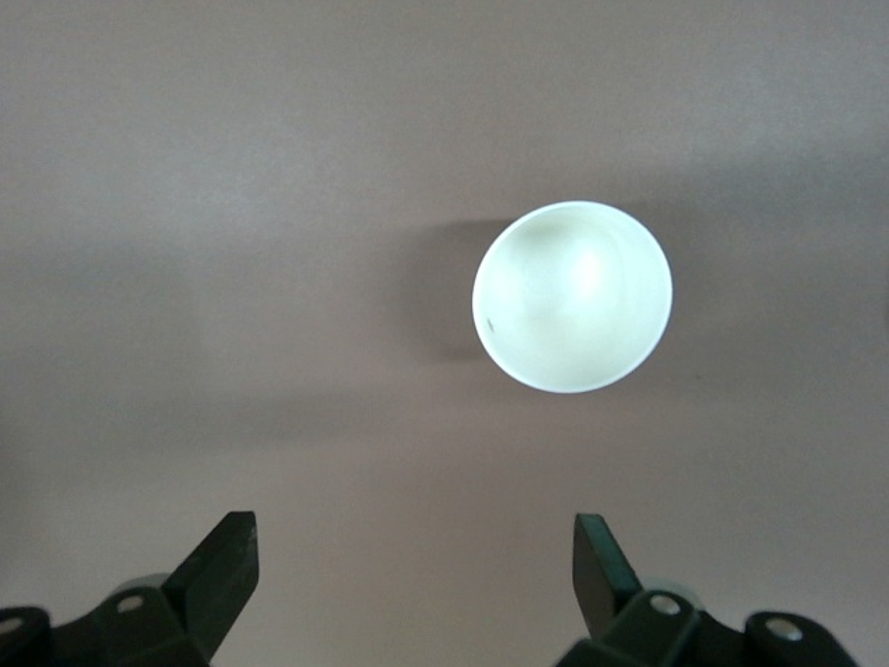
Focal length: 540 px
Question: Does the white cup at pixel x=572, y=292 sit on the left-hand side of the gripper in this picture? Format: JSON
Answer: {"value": false}

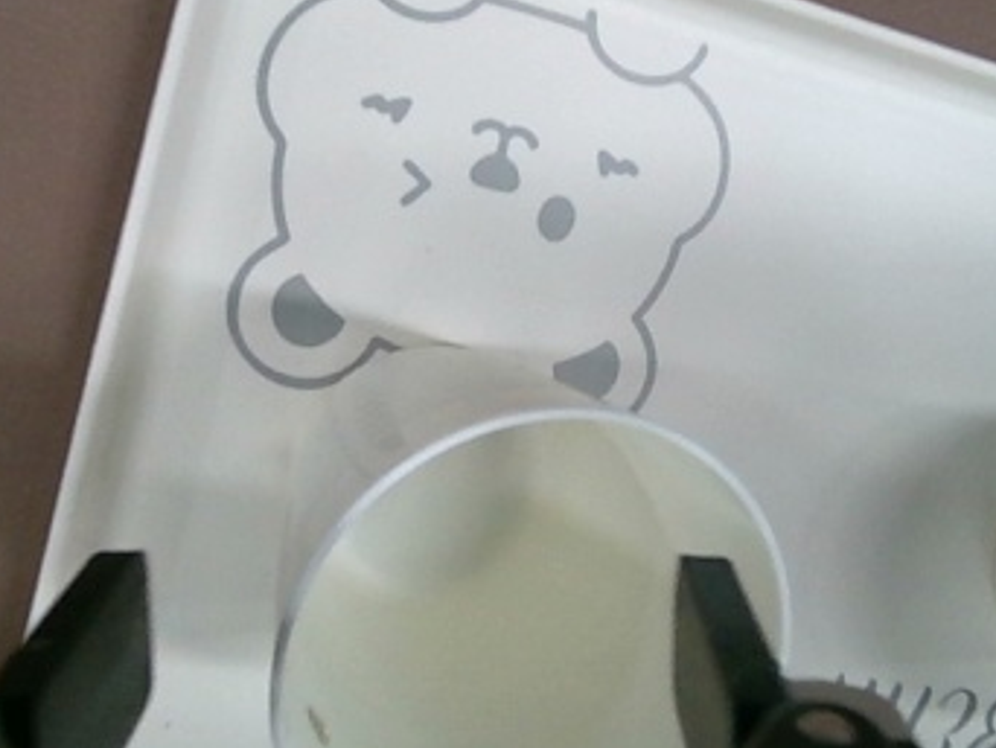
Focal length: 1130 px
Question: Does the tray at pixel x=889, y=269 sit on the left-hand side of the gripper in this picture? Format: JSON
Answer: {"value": false}

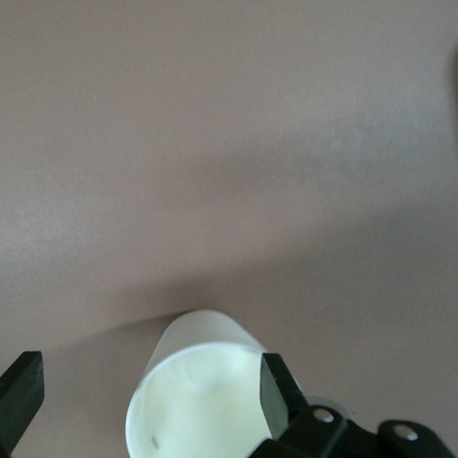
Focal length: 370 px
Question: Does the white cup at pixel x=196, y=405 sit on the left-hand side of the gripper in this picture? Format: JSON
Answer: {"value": false}

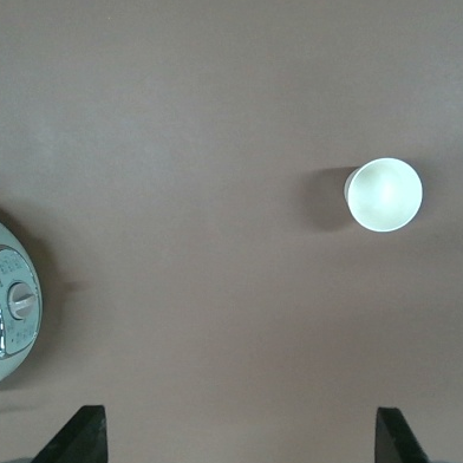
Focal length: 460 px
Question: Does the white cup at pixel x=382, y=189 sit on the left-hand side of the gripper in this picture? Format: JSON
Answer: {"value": false}

